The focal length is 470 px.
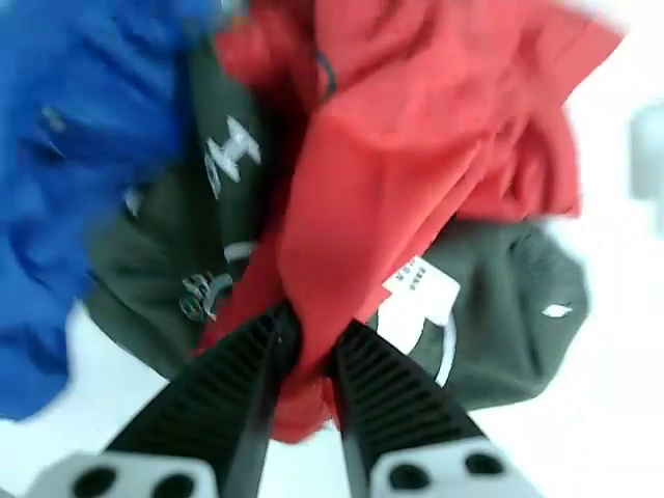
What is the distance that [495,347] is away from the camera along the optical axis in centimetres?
20.6

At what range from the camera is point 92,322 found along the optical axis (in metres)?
0.29

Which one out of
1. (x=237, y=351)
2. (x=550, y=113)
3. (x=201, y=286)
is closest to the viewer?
(x=237, y=351)

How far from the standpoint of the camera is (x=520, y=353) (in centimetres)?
20.0

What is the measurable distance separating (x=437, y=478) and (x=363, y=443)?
0.053 feet

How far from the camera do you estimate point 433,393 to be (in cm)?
9.6

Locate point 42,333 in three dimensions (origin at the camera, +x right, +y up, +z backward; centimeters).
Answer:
(-17.0, -5.1, -27.6)

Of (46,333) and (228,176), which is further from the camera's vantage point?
(46,333)

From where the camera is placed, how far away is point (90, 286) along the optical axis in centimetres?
27.7

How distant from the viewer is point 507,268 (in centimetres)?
20.3

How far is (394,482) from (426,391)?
0.03 metres

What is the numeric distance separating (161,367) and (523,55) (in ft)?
0.80

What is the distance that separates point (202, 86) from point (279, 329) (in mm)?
136

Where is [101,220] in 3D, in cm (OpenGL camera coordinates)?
(-12.8, 1.5, -26.1)

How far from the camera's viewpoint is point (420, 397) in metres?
0.10

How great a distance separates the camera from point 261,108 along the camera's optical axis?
0.21 meters

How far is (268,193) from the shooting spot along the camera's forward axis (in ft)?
0.72

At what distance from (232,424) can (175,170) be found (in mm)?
190

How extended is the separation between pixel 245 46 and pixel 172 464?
177 mm

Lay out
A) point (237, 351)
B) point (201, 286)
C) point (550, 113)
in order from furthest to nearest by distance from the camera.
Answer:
point (201, 286) > point (550, 113) > point (237, 351)

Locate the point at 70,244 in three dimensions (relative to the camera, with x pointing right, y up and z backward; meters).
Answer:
(-0.146, 0.002, -0.262)

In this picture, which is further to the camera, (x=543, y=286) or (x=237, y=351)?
(x=543, y=286)
